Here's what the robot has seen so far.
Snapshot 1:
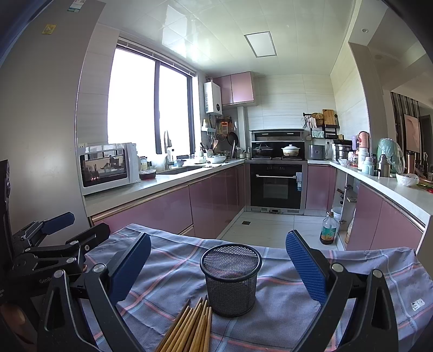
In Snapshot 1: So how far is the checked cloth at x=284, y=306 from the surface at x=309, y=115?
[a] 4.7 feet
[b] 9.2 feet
[b] 9.2 feet
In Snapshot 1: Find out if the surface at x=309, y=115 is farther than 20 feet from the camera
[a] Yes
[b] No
[b] No
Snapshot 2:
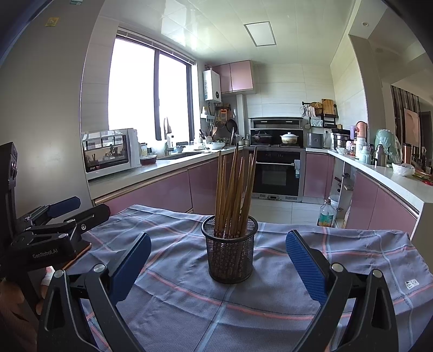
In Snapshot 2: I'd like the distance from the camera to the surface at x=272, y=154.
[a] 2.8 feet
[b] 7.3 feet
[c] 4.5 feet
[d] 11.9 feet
[b] 7.3 feet
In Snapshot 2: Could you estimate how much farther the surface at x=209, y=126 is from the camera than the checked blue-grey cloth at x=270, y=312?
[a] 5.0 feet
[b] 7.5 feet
[b] 7.5 feet
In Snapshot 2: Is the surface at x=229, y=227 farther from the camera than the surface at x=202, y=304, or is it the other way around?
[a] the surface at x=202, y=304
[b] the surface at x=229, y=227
[b] the surface at x=229, y=227
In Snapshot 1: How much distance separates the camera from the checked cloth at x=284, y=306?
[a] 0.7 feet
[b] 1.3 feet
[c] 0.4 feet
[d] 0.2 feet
[a] 0.7 feet
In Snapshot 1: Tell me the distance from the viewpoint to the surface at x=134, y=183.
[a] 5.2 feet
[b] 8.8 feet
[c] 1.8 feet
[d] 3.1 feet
[d] 3.1 feet
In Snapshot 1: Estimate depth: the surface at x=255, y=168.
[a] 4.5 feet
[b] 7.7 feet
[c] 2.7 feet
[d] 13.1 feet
[b] 7.7 feet
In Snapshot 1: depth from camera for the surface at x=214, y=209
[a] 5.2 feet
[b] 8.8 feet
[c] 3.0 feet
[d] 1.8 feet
[a] 5.2 feet
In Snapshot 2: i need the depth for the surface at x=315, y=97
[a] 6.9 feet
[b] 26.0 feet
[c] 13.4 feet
[a] 6.9 feet
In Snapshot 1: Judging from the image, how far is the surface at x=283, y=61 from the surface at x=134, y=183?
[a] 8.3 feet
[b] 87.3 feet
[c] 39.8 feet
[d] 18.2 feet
[a] 8.3 feet
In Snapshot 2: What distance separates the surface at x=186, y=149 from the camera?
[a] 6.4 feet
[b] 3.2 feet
[a] 6.4 feet
